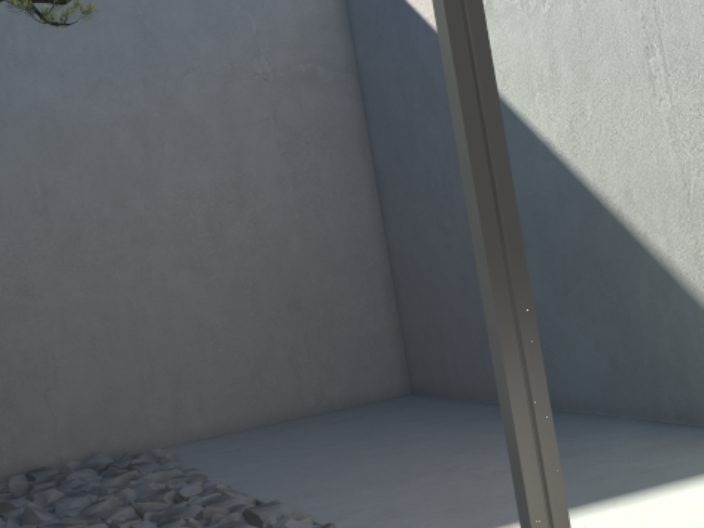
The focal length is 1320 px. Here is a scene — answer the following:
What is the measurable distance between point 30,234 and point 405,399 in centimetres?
229

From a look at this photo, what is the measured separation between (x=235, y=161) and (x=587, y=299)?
6118 mm

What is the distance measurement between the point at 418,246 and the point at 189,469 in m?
1.93

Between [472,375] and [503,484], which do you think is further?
[472,375]

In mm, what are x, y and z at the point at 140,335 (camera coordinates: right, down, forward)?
(-1146, 388, 7081)

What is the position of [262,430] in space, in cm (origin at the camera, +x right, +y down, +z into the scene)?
(-49, 91, 715)

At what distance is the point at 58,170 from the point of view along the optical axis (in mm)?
6945

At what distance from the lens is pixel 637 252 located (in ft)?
4.38

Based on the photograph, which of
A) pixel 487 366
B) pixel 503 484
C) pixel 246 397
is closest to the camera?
pixel 503 484

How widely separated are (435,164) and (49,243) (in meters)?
2.08

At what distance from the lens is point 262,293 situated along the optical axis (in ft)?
24.1

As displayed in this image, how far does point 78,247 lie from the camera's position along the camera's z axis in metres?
6.97

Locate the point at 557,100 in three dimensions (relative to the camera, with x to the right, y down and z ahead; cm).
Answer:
(20, -16, 131)

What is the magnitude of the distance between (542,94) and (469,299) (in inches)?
219

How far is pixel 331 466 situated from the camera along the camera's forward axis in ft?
18.7

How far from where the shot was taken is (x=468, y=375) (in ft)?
23.0

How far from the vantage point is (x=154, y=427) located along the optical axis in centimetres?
709

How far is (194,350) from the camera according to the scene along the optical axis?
719 cm

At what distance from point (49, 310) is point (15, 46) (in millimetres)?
1410

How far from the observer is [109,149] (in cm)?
706

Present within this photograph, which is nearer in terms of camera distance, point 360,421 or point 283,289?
point 360,421

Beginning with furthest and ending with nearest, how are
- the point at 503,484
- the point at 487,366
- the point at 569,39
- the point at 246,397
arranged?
the point at 246,397
the point at 487,366
the point at 503,484
the point at 569,39
